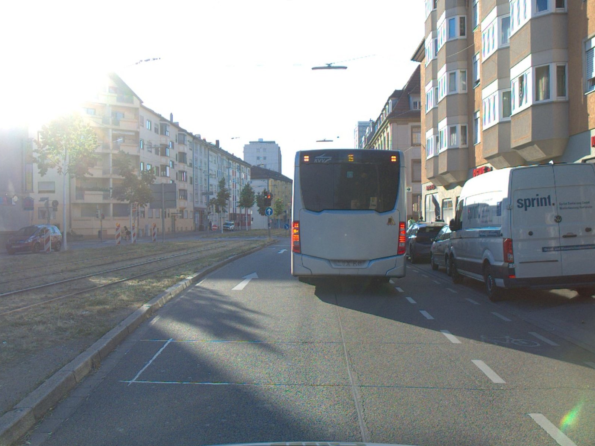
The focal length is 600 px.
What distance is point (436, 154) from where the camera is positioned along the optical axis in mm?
36266

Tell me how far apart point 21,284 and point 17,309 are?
508cm

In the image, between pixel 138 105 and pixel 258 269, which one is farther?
pixel 138 105

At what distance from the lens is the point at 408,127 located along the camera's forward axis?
6196 cm

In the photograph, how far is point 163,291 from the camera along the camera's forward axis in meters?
12.4

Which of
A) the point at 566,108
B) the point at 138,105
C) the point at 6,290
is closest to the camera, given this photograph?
the point at 6,290

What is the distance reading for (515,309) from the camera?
11121 millimetres

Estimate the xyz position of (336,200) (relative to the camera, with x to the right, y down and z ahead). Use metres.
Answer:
(0.84, -0.46, 12.97)

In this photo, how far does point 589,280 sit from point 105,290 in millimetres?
9971

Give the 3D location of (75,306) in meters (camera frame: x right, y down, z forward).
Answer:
(-3.87, 1.38, 10.42)

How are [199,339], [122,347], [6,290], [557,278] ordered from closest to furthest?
[122,347], [199,339], [557,278], [6,290]

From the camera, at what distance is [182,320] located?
955 cm

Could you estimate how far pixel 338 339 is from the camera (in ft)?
26.4

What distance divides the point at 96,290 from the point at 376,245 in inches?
252

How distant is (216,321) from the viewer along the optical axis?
9.48 m

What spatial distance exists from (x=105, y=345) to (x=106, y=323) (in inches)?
56.0

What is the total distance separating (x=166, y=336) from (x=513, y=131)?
17812mm

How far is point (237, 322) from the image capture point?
941 cm

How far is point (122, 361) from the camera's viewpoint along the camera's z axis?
21.9ft

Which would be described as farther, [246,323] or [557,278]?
[557,278]

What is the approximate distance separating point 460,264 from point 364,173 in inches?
158

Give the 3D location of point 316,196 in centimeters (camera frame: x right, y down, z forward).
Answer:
(41, -54, 1298)

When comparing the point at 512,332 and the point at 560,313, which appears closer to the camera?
the point at 512,332
